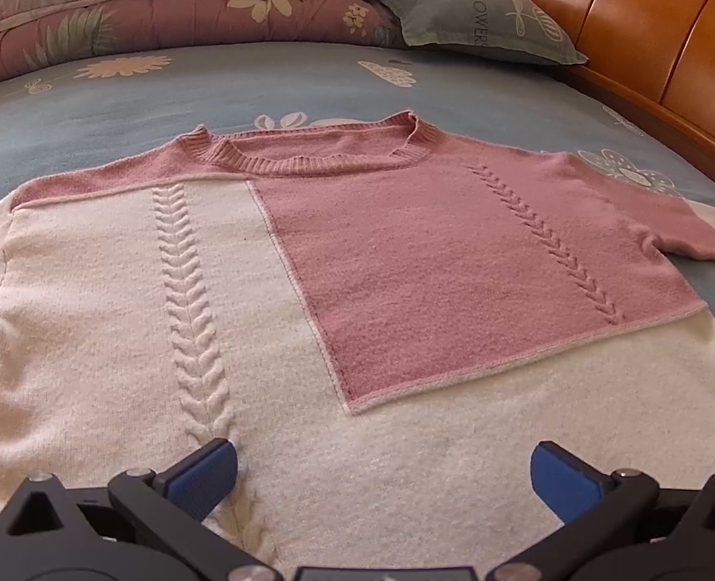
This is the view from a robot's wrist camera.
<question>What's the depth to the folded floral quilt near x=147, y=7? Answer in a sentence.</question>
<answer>I'd say 613 millimetres.</answer>
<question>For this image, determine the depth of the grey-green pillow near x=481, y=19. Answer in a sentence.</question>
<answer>I'd estimate 731 millimetres.</answer>
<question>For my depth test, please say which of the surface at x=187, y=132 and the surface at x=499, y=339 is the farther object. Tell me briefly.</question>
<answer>The surface at x=187, y=132, by depth.</answer>
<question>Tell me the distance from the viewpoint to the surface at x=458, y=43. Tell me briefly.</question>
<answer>Close to 737 millimetres.</answer>
